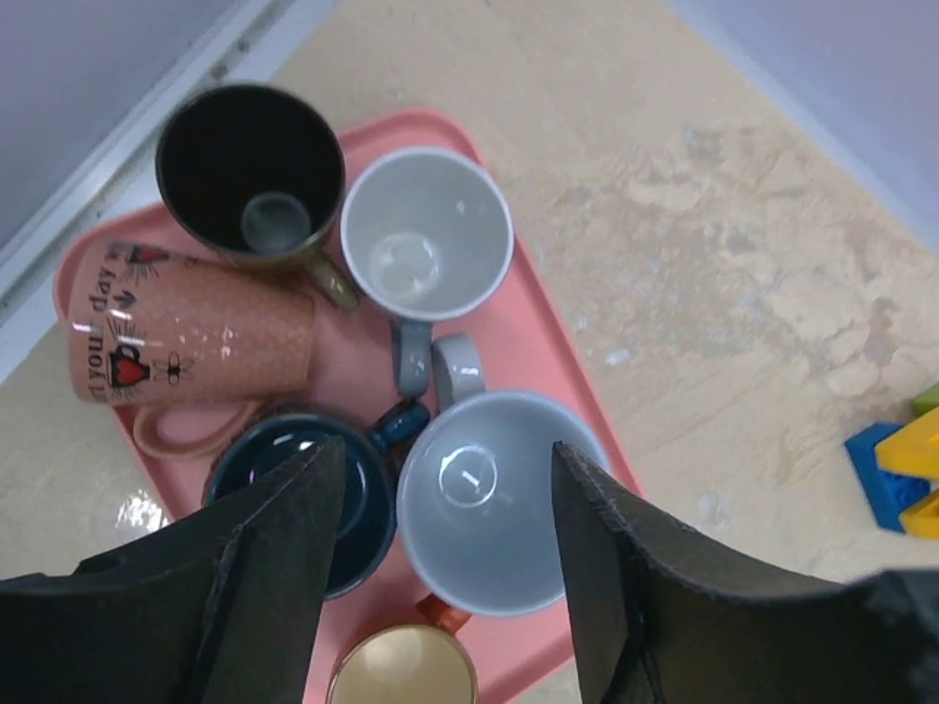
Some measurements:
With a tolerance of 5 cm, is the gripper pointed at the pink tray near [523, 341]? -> no
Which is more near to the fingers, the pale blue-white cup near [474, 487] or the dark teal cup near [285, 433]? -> Pretty sure it's the dark teal cup.
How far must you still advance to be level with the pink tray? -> About 14.1 cm along the axis.
